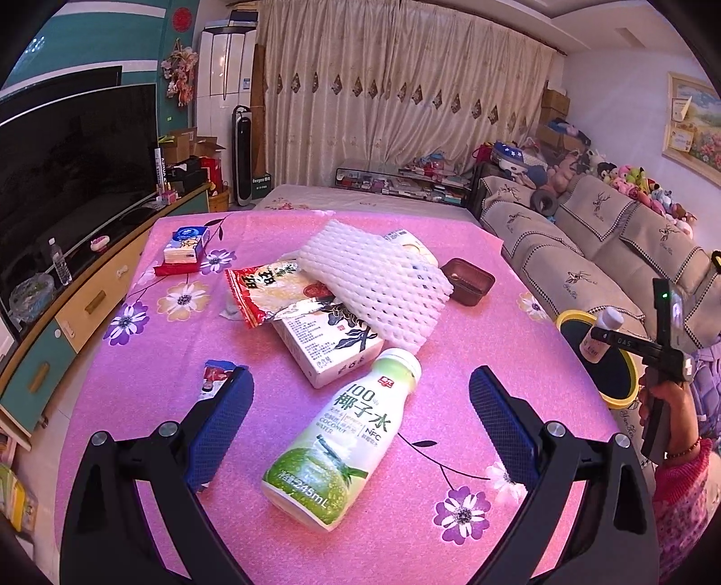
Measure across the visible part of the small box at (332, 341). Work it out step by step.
Physical span ≈ 6.1 cm
Opposite edges: (317, 312), (348, 372)
Apparent span = √((348 - 317)² + (372 - 312)²) = 68 px
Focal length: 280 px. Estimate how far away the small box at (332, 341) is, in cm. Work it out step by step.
Distance from the camera = focal length × physical span / apparent span = 280 × 6.1 / 68 = 25.1 cm
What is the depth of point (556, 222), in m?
1.73
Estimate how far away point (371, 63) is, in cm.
197.8
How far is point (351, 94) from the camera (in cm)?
221.0
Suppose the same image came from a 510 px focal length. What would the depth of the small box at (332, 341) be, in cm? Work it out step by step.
Distance from the camera = focal length × physical span / apparent span = 510 × 6.1 / 68 = 45.8 cm
